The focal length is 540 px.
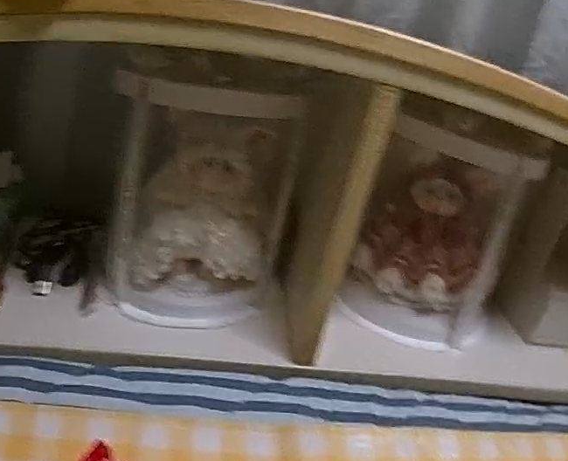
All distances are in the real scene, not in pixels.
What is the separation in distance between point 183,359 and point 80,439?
4.88 inches

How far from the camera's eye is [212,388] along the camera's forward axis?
1.413ft

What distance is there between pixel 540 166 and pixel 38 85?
54.7cm

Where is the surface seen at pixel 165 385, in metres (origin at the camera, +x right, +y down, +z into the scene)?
(-0.093, 0.117, 0.421)

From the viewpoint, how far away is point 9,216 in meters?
0.56

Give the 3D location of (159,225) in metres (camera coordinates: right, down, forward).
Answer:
(-0.109, -0.007, 0.495)

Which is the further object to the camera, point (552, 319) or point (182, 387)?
point (552, 319)

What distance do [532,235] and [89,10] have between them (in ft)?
1.74

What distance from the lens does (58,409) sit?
0.38 m

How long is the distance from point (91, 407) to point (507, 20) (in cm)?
66.1

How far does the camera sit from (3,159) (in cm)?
57.7

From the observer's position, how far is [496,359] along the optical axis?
1.868ft

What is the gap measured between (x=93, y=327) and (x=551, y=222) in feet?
1.63

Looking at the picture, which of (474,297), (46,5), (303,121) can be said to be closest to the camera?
(46,5)

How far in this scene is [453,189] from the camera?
0.57m

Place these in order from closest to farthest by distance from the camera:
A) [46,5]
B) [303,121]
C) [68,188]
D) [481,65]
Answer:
[46,5] < [481,65] < [303,121] < [68,188]

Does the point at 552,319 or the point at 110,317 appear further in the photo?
the point at 552,319

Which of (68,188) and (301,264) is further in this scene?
(68,188)

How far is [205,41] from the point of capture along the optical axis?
0.36 metres

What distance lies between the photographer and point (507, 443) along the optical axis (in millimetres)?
443

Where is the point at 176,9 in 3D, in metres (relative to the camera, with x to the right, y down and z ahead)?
(-0.069, -0.149, 0.348)

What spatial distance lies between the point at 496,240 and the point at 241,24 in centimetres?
31.8

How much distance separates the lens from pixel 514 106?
1.322ft
